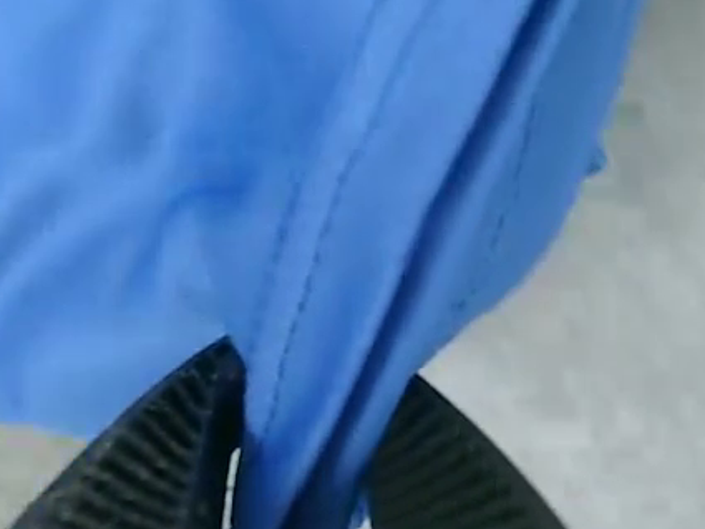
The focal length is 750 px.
### Please tell me the depth of the blue shirt @ (211,140) as seen from the camera.
A: 15.6 cm B: 7.9 cm
A

### For this image, determine the depth of the surface at (357,120).
A: 3.2 cm B: 10.2 cm C: 18.2 cm D: 5.7 cm
B

### which of the surface at (669,246) and the surface at (165,0) does the camera see from farther away
A: the surface at (669,246) B: the surface at (165,0)
A

### Now find how far the surface at (165,0) is from the blue shirt @ (211,140).
A: 1.4 cm B: 2.8 cm
B

### Who is nearer to the camera, the surface at (55,511) or the surface at (639,169)?
A: the surface at (639,169) B: the surface at (55,511)
B

### Is the surface at (80,476) at less than 22 cm from the camera?
A: No B: Yes
B

